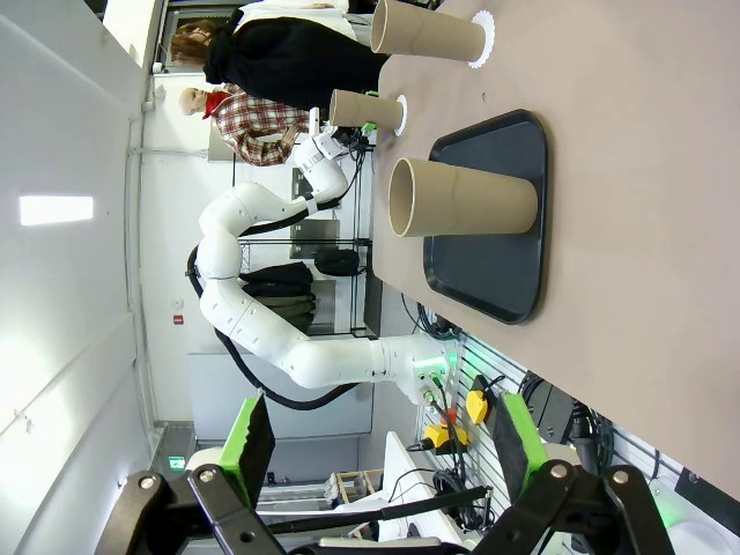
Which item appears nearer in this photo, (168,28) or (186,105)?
(186,105)

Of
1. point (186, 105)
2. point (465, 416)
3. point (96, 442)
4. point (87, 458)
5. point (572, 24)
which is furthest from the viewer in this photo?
point (96, 442)

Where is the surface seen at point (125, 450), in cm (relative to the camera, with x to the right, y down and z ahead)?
(-238.8, 157.5, 336.0)

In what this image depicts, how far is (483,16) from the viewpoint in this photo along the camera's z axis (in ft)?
1.712

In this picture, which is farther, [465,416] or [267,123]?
[267,123]

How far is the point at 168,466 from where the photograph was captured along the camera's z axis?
3.973m

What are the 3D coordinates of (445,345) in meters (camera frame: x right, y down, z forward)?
(0.176, 0.136, 0.980)

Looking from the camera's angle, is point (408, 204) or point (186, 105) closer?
point (408, 204)

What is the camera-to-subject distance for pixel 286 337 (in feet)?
3.000

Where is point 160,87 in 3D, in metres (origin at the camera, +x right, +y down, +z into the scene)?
(-2.304, -2.187, 3.792)

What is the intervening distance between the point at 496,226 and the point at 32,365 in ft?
8.913

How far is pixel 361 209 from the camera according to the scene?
13.802 feet

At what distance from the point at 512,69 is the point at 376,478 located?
11.330ft

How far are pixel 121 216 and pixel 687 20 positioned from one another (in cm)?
429.5

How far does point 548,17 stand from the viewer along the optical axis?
390mm

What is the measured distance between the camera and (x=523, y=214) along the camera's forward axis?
45.1 cm

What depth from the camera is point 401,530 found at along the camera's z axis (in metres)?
1.103

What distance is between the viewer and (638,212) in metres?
0.310

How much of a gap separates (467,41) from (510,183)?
0.254 metres

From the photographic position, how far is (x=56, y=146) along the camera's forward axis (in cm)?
217.4

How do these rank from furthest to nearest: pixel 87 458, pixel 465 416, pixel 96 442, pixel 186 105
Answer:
1. pixel 96 442
2. pixel 87 458
3. pixel 186 105
4. pixel 465 416

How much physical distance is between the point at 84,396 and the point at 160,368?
1601 millimetres

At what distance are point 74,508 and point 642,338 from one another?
336.3 cm
